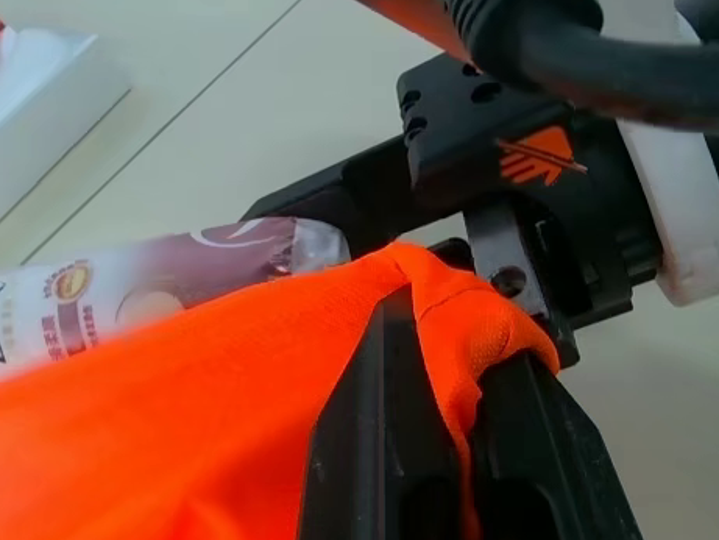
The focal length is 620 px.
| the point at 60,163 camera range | 31cm. |
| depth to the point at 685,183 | 10cm. |
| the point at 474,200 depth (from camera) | 11cm. |
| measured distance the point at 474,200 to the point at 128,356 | 7cm. |
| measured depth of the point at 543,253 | 11cm. |
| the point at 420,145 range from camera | 11cm. |
